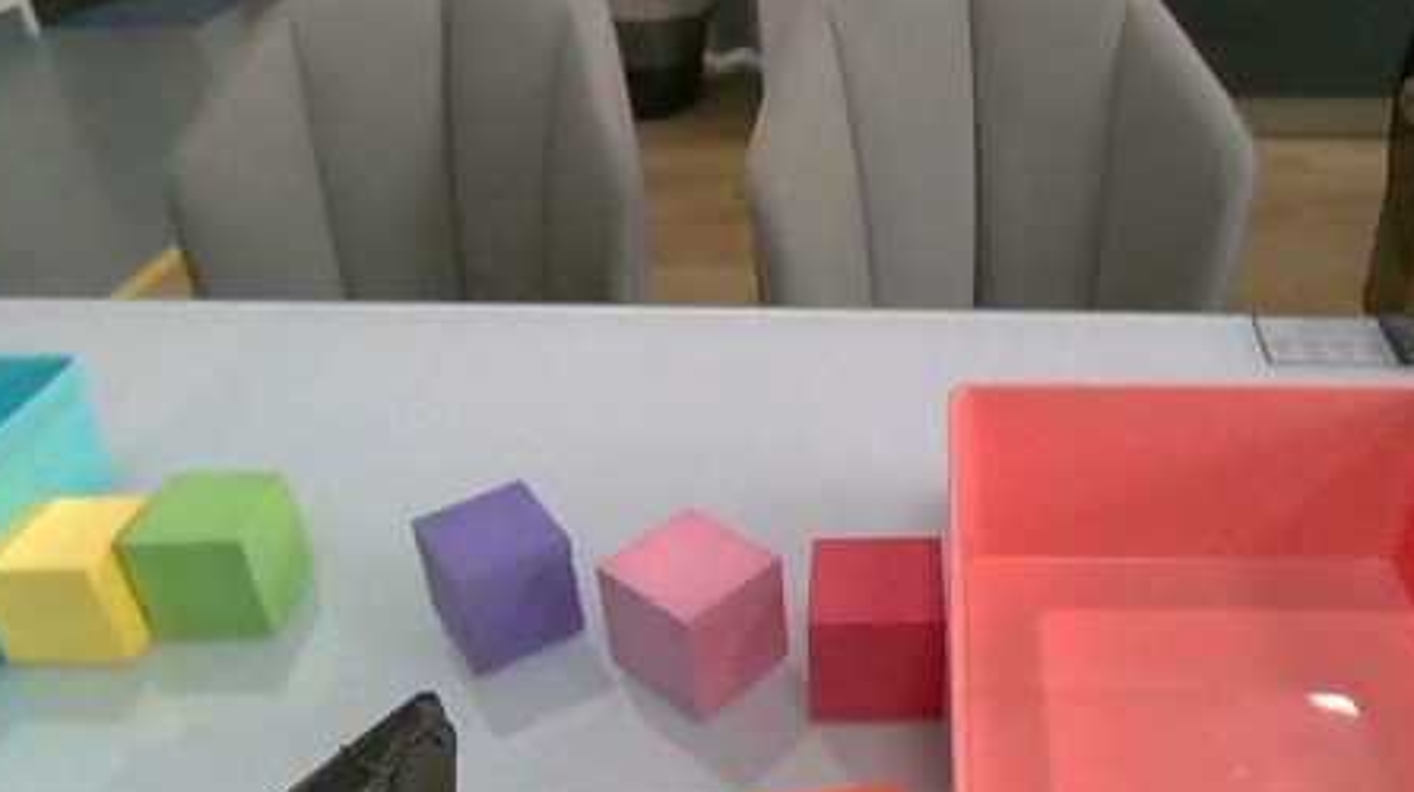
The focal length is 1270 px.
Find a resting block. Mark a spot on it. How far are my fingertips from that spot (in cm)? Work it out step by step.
Where the fingertips would meet: pixel (972, 751), depth ≈ 10.0 cm
Resting block: pixel (496, 549), depth ≈ 58.9 cm
Ahead = object depth - fingertip depth = 58.9 - 10.0 = 48.9 cm
Right of the fingertips ≈ -18.4 cm
Down from the fingertips ≈ 1.6 cm
Straight-line distance = √(ahead² + right² + down²) = √(48.9² + (-18.4)² + 1.6²) = 52.3 cm
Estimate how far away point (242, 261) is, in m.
1.19
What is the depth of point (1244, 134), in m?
1.10
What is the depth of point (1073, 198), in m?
1.17
